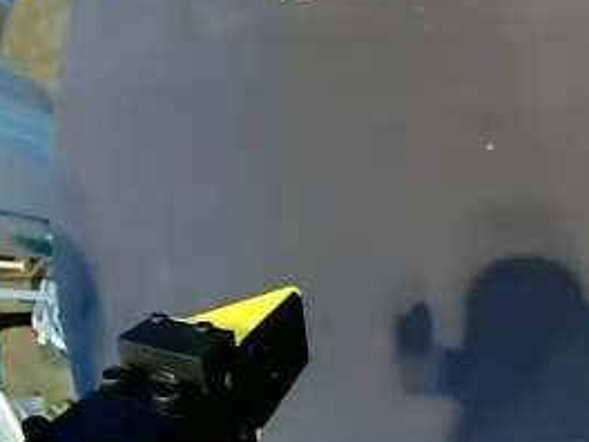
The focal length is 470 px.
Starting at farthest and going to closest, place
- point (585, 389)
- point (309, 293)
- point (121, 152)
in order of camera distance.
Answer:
point (121, 152) > point (309, 293) > point (585, 389)

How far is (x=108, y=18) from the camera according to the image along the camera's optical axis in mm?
407

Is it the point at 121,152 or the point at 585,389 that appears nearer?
the point at 585,389

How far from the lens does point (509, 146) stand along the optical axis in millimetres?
242

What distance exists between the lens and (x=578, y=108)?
0.735ft

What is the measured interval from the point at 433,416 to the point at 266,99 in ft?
0.748

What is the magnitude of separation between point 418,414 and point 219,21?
1.005 ft

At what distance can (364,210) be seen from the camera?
0.280 metres

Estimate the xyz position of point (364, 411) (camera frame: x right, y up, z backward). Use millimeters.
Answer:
(35, -119, -276)

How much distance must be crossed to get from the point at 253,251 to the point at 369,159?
9.9cm

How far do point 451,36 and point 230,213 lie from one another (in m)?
0.186

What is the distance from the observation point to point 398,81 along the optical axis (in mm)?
274

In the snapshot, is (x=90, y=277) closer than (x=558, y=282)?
No

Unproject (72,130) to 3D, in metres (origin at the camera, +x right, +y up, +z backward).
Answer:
(-0.220, 0.070, -0.413)

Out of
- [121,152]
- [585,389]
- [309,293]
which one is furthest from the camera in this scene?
[121,152]

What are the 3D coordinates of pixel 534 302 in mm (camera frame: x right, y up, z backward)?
(128, -49, -234)

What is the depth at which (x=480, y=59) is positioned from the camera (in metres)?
0.251

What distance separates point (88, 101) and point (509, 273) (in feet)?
1.248

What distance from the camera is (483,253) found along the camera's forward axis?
0.248 m

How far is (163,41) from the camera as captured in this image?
1.203ft

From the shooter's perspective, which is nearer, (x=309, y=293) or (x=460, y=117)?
(x=460, y=117)

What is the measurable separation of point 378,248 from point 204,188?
0.134 m

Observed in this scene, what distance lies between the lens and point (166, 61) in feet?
1.190
